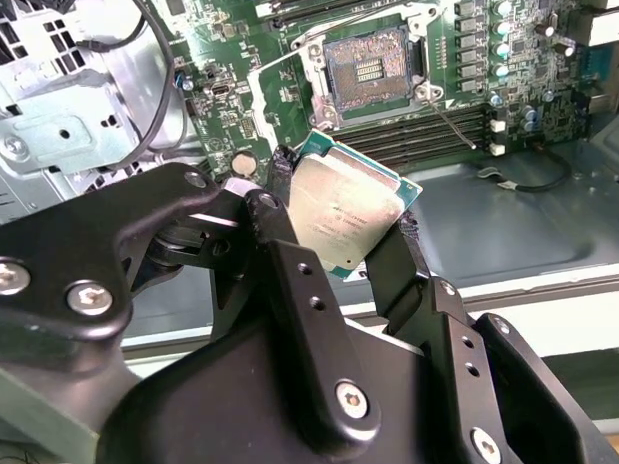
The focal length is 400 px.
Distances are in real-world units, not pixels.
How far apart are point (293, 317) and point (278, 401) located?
0.050ft

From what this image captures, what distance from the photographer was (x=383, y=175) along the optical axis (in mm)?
145

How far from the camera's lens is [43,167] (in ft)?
0.823

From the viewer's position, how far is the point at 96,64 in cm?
29.9

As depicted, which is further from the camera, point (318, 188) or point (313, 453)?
point (318, 188)

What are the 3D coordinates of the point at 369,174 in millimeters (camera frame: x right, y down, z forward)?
(22, -21, 144)

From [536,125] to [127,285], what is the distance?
33.1cm

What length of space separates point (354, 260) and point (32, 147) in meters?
0.216

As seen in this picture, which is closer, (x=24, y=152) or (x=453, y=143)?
(x=24, y=152)

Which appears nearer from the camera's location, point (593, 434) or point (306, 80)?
point (593, 434)

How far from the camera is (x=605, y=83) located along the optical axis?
27.2cm

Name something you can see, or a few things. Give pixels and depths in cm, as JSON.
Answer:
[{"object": "cpu", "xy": [343, 213], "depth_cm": 14.6}]

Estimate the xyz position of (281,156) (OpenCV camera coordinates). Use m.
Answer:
(-0.010, -0.027, 0.144)

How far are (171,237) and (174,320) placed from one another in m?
0.159

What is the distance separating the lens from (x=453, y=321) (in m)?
0.101

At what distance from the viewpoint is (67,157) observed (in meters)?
0.245

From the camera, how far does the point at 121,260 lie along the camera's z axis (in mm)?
80

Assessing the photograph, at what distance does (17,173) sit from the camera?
25.4cm
